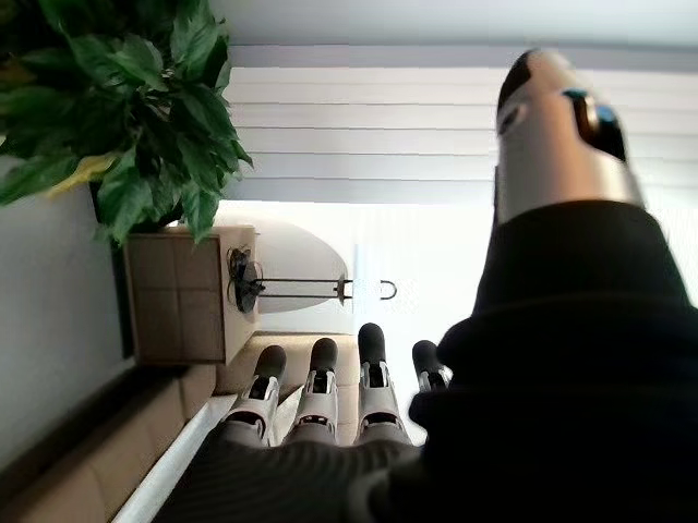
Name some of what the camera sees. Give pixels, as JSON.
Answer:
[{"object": "wooden planter box", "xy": [180, 295]}]

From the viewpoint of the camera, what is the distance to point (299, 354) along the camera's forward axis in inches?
52.16

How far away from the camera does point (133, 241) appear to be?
3.346 ft
